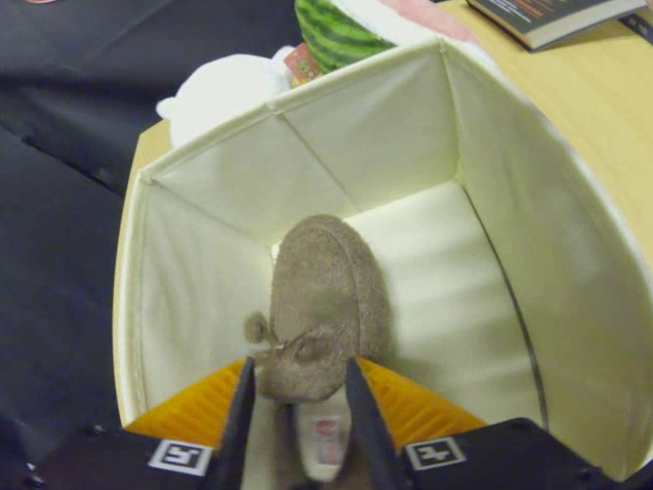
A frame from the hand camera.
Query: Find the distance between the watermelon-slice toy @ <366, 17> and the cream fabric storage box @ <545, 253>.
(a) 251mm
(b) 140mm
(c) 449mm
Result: (a)
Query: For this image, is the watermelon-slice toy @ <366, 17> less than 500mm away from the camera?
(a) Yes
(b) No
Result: (a)
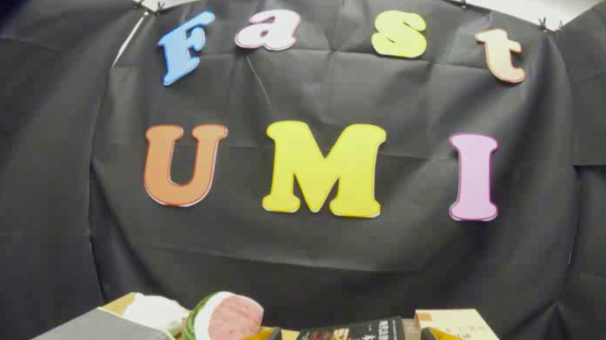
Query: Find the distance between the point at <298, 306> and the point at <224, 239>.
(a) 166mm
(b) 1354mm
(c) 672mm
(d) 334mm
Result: (d)
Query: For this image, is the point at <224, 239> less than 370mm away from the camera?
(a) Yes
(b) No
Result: (b)
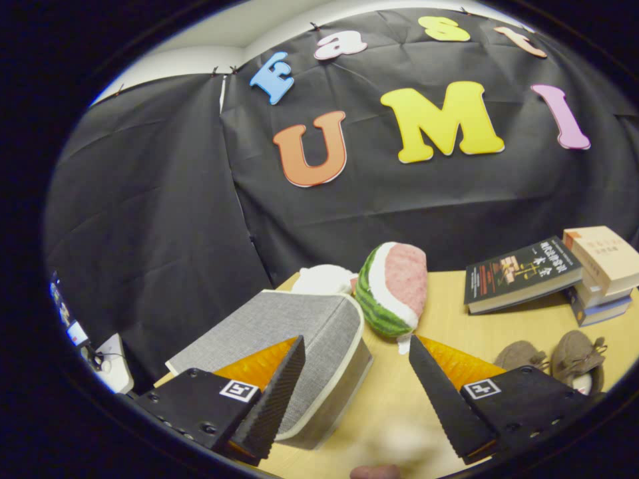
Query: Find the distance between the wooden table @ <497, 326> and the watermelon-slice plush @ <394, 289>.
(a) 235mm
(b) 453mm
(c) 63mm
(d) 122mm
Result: (a)
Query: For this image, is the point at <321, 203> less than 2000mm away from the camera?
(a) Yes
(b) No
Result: (a)
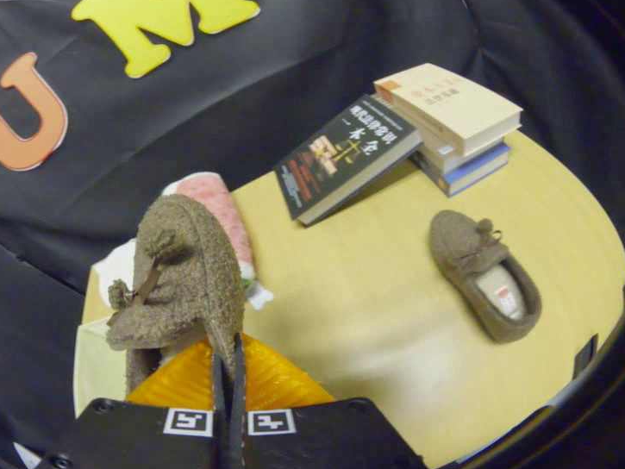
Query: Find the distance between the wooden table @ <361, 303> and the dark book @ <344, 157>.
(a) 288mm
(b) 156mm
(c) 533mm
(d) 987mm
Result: (a)
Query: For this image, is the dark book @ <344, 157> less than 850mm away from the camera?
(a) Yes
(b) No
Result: (a)
